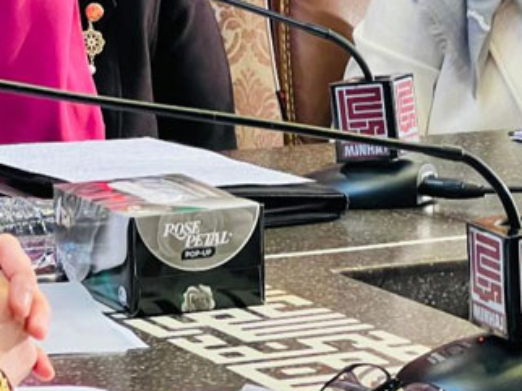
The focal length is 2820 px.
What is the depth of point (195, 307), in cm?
189.0
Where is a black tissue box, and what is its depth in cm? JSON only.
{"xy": [161, 244], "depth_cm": 188.2}
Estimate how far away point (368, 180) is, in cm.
224.1
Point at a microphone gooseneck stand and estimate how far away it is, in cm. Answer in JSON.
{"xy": [338, 174], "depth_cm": 228.3}
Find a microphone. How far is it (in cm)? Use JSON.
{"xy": [498, 249], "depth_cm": 166.1}
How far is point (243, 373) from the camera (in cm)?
173.4
